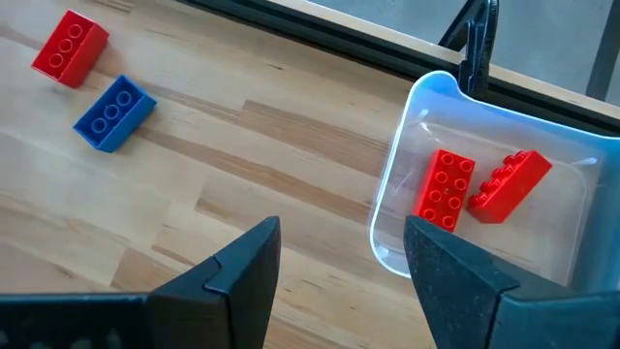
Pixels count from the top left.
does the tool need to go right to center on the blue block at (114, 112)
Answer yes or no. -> no
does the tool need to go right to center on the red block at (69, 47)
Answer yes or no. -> no
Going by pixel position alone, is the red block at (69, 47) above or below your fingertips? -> above
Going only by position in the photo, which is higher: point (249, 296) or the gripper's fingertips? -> the gripper's fingertips
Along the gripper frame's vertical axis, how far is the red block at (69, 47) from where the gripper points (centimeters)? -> up by 6.5
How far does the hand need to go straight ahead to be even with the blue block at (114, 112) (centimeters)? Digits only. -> 18.9
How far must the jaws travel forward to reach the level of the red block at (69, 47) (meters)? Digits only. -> 0.221
